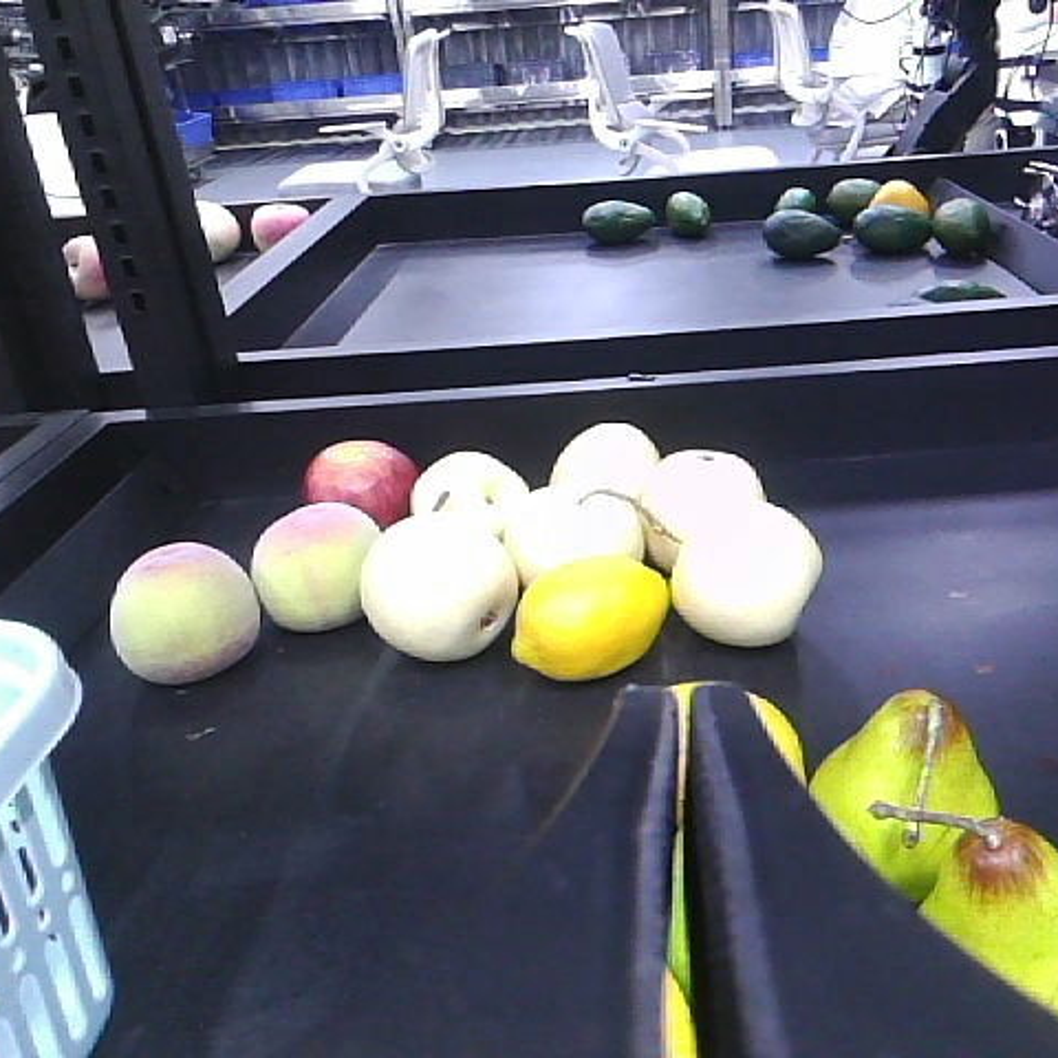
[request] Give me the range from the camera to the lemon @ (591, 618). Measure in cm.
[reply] ~57.7 cm
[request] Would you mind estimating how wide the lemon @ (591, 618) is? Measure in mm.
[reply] ~83 mm
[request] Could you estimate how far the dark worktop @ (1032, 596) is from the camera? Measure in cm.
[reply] ~65.2 cm
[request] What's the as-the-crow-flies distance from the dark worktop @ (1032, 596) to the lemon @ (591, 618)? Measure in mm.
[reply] ~268 mm
